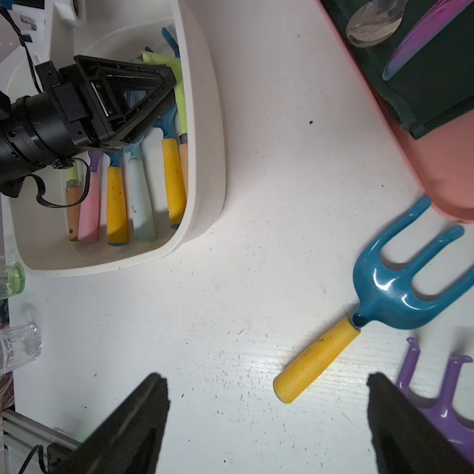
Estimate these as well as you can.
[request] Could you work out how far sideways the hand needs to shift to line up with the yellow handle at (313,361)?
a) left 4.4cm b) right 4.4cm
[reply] b
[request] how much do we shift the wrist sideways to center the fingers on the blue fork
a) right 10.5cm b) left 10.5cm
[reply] a
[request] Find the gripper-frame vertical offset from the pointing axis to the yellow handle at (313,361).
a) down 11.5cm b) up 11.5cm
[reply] a
